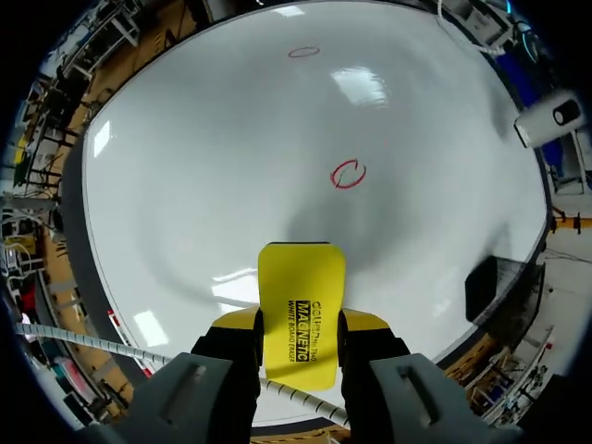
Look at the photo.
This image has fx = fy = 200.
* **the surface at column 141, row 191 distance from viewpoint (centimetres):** 16
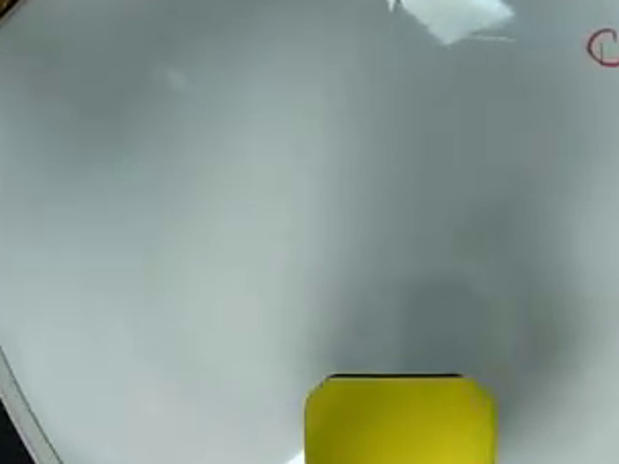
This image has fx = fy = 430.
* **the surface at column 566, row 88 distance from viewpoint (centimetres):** 17
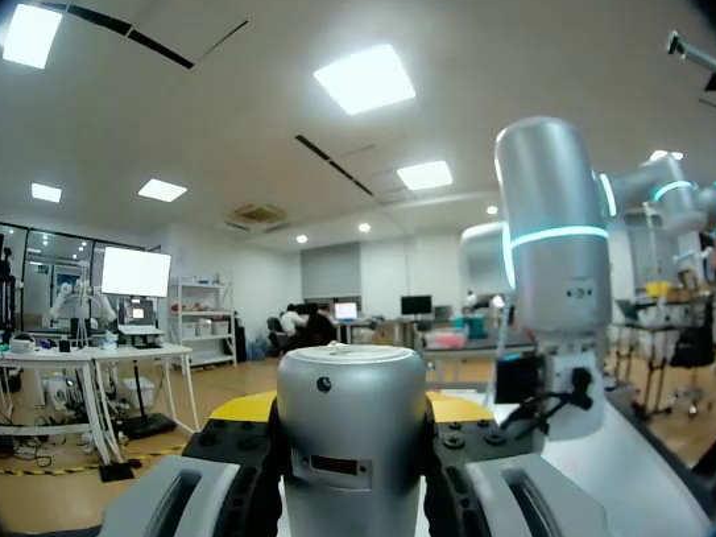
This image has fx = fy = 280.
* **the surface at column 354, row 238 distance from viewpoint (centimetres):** 578
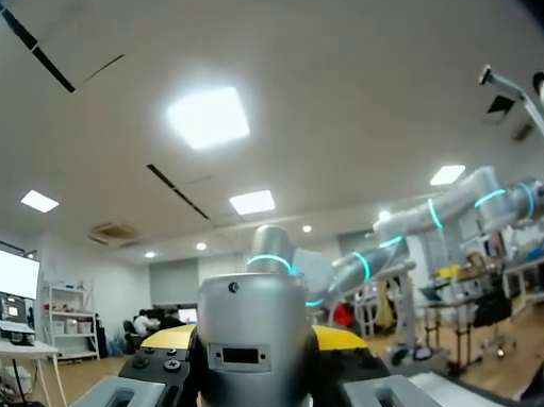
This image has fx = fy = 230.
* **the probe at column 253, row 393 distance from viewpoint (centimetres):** 7
